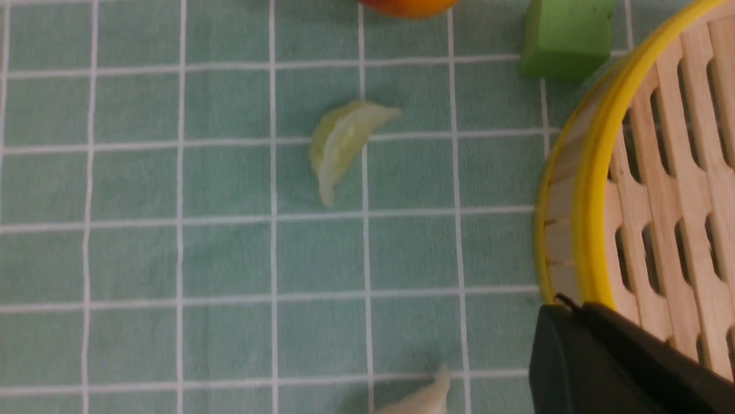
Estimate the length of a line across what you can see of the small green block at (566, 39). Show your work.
True span ≈ 4.2 cm
Edge pixels: (523, 37), (612, 42)
Apparent span = sqrt((612 - 523)^2 + (42 - 37)^2) = 89 px
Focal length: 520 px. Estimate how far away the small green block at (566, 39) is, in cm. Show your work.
Depth = focal length * true span / apparent span = 520 * 4.2 / 89 = 24.5 cm
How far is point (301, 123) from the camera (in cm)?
27.3
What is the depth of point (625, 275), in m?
0.23
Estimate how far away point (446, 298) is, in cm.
26.1
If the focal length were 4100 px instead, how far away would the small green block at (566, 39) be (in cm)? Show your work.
Depth = focal length * true span / apparent span = 4100 * 4.2 / 89 = 193.5 cm
